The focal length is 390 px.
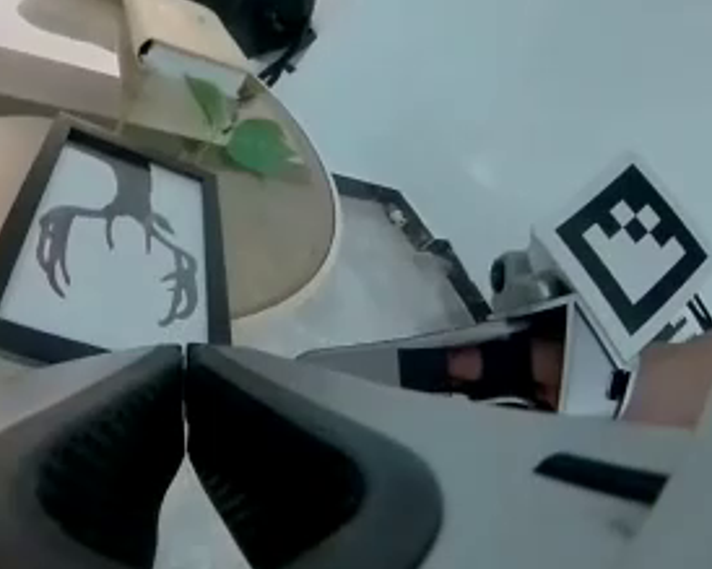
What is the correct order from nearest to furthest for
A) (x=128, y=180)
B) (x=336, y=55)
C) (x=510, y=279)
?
(x=510, y=279) → (x=128, y=180) → (x=336, y=55)

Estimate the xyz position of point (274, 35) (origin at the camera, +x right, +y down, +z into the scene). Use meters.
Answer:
(-0.153, -0.569, 0.787)

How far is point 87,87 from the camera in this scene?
1.028ft

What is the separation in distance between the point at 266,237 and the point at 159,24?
327mm

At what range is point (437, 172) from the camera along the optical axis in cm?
195.9

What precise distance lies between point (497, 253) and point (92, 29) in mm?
1819

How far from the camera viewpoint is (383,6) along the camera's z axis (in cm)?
97.2

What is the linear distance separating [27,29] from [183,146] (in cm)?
26.3

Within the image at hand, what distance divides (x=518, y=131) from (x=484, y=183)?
0.889ft

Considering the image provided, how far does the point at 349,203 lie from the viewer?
1.764m

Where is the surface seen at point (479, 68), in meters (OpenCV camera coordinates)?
(0.531, -0.783, 1.465)

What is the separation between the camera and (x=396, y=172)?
5.995 ft

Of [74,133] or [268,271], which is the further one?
[268,271]

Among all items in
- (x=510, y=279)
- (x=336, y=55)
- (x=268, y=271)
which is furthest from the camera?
(x=336, y=55)

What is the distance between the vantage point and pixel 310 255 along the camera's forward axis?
423 millimetres

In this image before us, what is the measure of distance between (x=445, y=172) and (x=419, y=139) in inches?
12.62

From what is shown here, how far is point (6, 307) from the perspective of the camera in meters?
0.154

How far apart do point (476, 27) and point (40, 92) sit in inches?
56.22

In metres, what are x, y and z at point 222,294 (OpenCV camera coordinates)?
(-0.090, 0.010, 0.271)

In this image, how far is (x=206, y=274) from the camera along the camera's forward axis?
0.887ft

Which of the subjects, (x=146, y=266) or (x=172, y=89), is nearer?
(x=146, y=266)

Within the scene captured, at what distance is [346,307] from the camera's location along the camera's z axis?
131.5 cm

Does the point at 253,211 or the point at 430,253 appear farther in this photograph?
the point at 430,253
